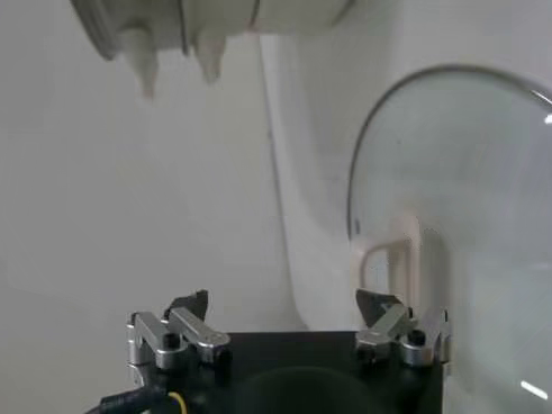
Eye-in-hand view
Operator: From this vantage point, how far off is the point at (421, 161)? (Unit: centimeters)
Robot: 28.2
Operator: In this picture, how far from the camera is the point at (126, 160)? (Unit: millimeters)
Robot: 630
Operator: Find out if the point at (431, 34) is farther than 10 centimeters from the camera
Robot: yes
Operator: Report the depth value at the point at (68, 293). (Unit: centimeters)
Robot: 61.8
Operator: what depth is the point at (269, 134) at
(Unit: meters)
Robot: 0.704
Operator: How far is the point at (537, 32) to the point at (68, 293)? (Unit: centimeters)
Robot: 69.2
